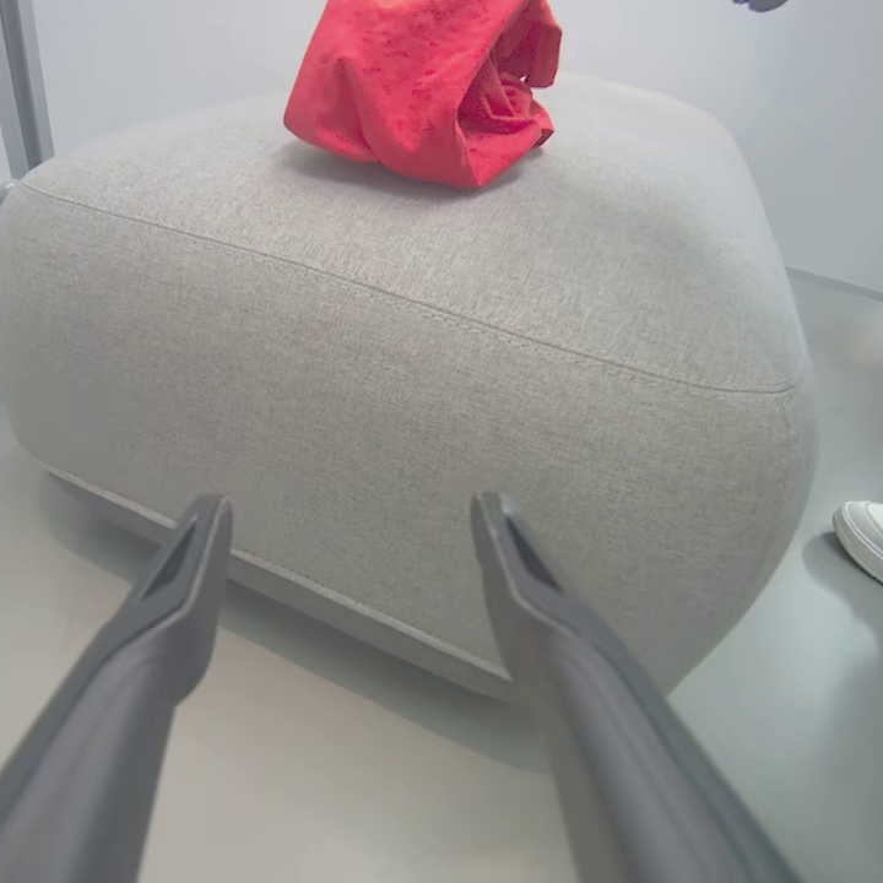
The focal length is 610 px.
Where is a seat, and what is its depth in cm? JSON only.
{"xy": [375, 344], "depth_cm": 30.6}
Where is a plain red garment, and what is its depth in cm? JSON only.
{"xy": [424, 86], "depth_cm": 32.0}
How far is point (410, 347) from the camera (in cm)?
30.1
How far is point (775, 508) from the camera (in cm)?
28.5
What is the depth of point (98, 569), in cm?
53.9
